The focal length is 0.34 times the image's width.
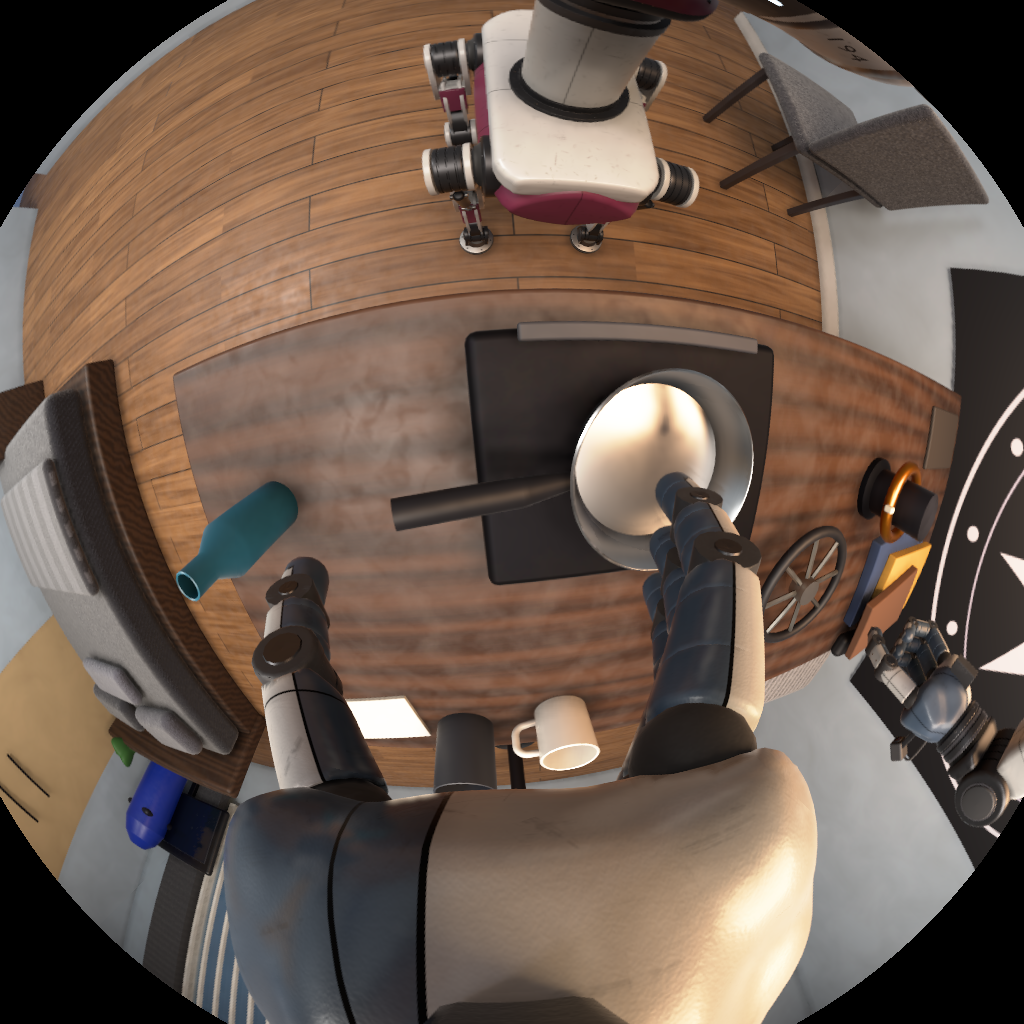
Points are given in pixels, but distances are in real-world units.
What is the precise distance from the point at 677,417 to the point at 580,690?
0.40 metres

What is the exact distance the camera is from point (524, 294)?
263mm

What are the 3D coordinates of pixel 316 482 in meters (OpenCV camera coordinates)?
(-0.195, -0.029, 0.314)

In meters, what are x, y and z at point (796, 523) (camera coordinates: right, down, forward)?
(0.401, 0.016, 0.384)

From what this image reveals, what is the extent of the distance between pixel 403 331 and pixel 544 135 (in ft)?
1.39

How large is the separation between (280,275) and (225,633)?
1632 mm

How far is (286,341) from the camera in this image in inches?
10.06

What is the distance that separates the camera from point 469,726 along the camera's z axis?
1.469 feet

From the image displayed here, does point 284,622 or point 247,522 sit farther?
point 247,522

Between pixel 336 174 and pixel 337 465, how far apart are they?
113.5 centimetres

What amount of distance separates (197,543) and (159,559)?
0.32 meters

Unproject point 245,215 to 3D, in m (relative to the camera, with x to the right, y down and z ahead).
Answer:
(-0.901, -1.003, 0.637)

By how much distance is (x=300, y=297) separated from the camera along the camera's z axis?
2.653 ft

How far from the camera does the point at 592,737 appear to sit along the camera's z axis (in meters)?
0.40

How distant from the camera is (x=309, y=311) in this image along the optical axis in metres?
0.83

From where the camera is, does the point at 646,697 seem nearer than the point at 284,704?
No

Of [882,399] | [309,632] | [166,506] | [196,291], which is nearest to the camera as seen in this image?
[309,632]

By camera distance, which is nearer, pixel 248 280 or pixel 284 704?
pixel 284 704

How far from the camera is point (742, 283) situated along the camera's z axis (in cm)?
87.0

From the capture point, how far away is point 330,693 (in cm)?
6.9

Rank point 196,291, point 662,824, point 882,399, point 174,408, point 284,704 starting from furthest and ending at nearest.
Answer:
point 174,408
point 196,291
point 882,399
point 284,704
point 662,824

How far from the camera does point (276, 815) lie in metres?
0.03

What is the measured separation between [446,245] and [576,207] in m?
0.56
